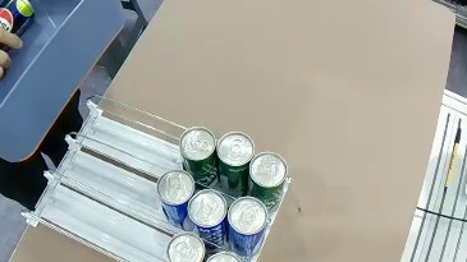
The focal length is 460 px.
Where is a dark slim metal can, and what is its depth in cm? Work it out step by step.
Pixel: (198, 145)
Edge pixels: (181, 158), (214, 156)
Apparent span = √((214 − 181)² + (158 − 156)²) = 33 px
Real span ≈ 4.5 cm
Depth = focal length × real span ÷ apparent span = 460 × 4.5 ÷ 33 = 62.7 cm
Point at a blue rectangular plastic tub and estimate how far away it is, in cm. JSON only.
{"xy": [8, 113], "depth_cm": 51.0}
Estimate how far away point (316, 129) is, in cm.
77.7
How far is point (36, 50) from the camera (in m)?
0.617
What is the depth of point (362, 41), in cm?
83.5
